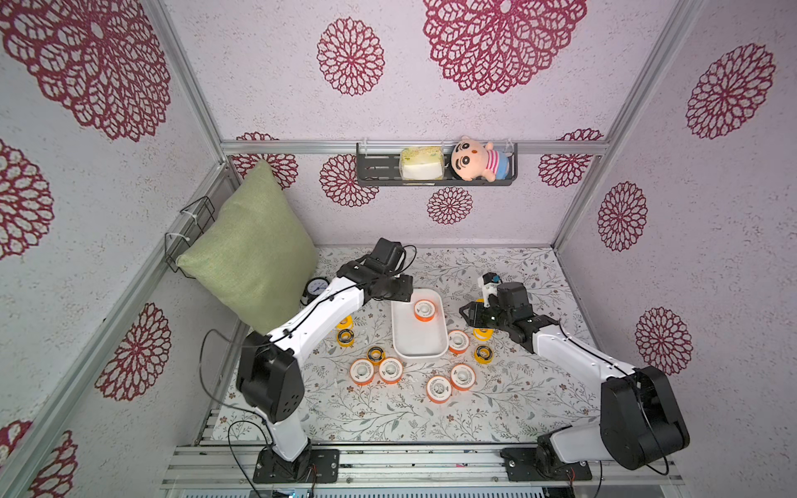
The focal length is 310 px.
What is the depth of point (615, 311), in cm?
96.7
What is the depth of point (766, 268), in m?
0.568
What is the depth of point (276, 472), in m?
0.693
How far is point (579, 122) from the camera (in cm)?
92.4
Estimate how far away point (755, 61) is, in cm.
58.4
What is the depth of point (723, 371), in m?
0.646
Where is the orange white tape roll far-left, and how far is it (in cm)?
(424, 310), 103.3 cm
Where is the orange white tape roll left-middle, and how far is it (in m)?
(361, 372), 0.901 m
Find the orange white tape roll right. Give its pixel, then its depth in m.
(458, 341), 0.962 m
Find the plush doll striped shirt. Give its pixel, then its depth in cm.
(470, 159), 86.1 cm
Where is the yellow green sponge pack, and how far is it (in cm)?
(416, 163), 92.3 cm
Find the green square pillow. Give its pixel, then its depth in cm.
(259, 216), 86.8 cm
